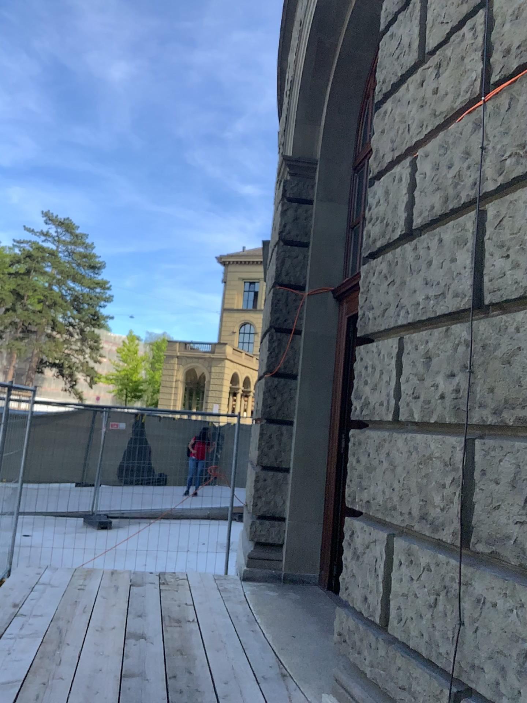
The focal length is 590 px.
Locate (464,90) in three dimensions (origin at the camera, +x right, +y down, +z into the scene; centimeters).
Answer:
(98, -124, 287)

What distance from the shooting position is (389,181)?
3.46 m

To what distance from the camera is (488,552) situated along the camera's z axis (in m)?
2.27

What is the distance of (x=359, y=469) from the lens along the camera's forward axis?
3352 mm

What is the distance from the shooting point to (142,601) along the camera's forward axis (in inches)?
196

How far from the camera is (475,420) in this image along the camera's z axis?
8.02 ft

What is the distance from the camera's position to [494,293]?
2.44m

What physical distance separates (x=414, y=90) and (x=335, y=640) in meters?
3.15

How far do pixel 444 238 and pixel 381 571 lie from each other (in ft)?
5.50

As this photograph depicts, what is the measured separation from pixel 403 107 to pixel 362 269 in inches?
37.6

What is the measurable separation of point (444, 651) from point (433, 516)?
0.53m

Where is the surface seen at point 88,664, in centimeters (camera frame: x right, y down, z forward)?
(-110, 201, 369)

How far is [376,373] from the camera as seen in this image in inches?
130

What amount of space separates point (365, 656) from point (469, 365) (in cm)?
161

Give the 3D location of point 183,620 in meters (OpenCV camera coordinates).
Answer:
(-0.61, 2.16, 4.59)

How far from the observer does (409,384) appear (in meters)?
2.96

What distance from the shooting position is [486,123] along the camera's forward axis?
8.68 feet
